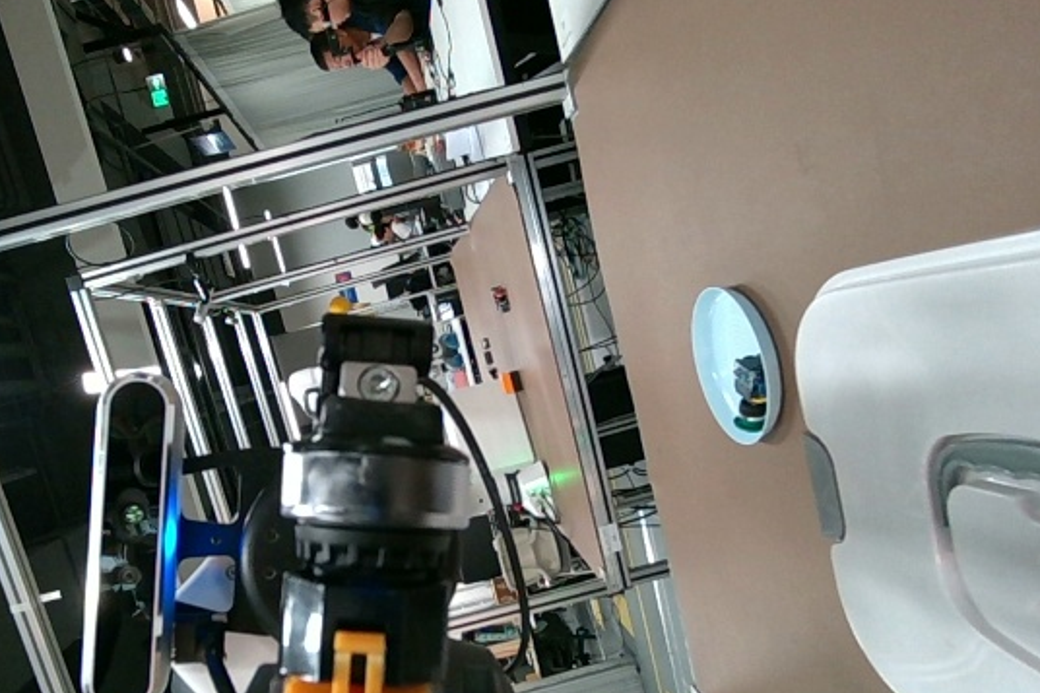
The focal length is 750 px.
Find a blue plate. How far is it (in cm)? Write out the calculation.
Location: (715, 387)
Edge pixels: (715, 287), (759, 440)
Apparent size = sqrt((759 - 715)^2 + (440 - 287)^2) = 159 px
Real size: about 17.6 cm
Distance from the camera = focal length * real size / apparent size = 750 * 17.6 / 159 = 83.0 cm
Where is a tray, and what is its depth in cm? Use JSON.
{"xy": [910, 457], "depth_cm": 33.8}
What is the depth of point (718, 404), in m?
0.90
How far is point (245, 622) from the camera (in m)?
0.29
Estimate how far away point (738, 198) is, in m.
0.78
